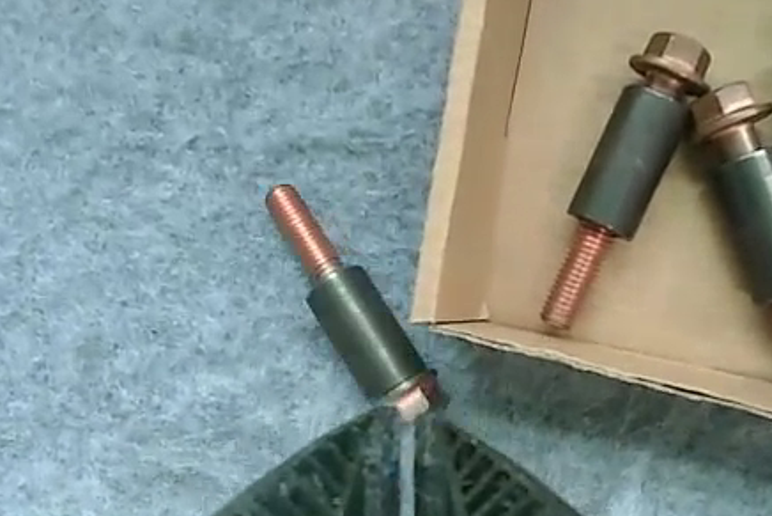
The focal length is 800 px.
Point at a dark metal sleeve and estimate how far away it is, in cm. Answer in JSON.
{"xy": [641, 137], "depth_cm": 18.9}
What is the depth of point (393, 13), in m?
0.22
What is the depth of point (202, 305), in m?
0.23
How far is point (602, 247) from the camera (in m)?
0.20
